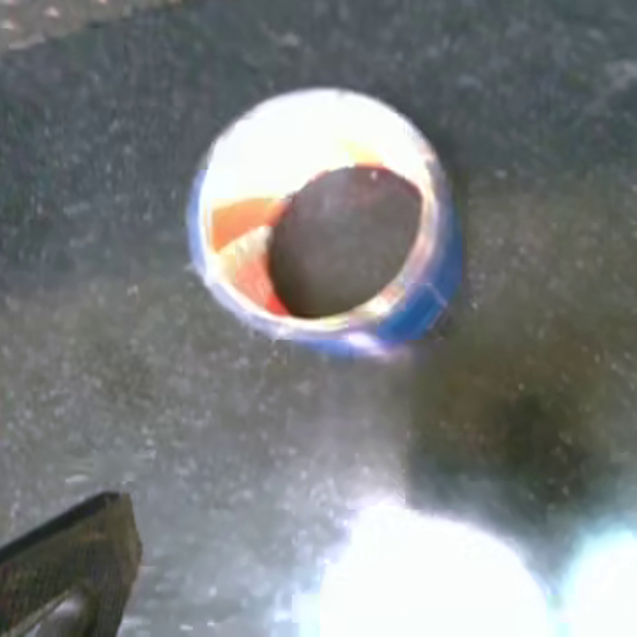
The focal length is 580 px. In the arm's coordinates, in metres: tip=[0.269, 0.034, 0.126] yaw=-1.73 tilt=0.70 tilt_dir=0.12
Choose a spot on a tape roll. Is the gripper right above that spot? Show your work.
Tape roll: pixel (326, 223)
Where the gripper would land: (476, 461)
Error right in the image ≈ -0.064 m
Error up in the image ≈ 0.096 m
Image right, in the arm's axes = (cos(yaw), sin(yaw)) = (cos(-1.73), sin(-1.73)) = (-0.159, -0.987)
Image up, in the arm's axes = (-sin(yaw), cos(yaw)) = (0.987, -0.159)
Move = error right × image right + error up × image up = -0.064 × (-0.159, -0.987) + 0.096 × (0.987, -0.159) = (0.105, 0.048) m
New position = tip + move = (0.269, 0.034) + (0.105, 0.048) = (0.374, 0.082) m
Distance to move = √(0.105² + 0.048²) = 0.115 m
Lined up (within 0.02 m)? 0.115 ≥ 0.02, so no
